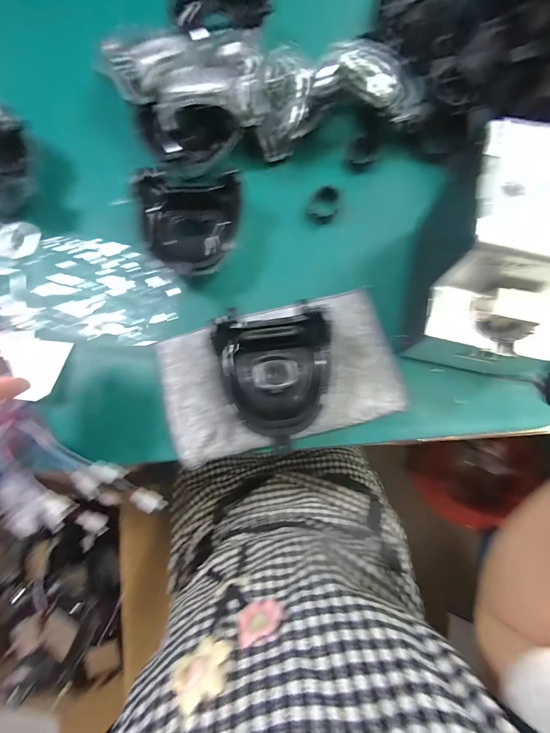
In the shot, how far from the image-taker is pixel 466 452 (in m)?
0.824

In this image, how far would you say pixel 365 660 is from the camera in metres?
0.197

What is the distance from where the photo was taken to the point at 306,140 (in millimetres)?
411

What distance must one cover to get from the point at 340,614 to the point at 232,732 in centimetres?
9.9

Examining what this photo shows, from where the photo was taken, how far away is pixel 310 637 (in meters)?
0.216

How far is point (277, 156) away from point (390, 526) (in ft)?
1.949

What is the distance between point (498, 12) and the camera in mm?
346

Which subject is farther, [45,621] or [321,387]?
[45,621]

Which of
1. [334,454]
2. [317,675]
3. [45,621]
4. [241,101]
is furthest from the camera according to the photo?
[45,621]

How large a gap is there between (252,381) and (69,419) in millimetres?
225

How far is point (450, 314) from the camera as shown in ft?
0.909

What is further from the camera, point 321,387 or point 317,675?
point 321,387

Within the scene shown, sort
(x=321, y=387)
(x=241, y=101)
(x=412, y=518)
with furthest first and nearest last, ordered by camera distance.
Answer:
1. (x=412, y=518)
2. (x=241, y=101)
3. (x=321, y=387)

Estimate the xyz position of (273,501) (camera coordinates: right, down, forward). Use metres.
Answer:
(-0.002, 0.214, 0.456)

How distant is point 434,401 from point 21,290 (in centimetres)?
54.1

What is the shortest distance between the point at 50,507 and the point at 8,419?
111mm

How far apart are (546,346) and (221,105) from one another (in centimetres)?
42.6

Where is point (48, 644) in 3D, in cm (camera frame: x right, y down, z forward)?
(-47.3, 58.1, 60.1)

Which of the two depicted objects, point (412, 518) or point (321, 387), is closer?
point (321, 387)

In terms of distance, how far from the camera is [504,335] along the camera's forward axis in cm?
26.1

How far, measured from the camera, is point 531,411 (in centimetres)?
30.0

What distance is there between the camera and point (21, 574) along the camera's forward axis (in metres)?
0.693

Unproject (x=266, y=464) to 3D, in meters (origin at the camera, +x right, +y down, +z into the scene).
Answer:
(-0.016, 0.190, 0.557)
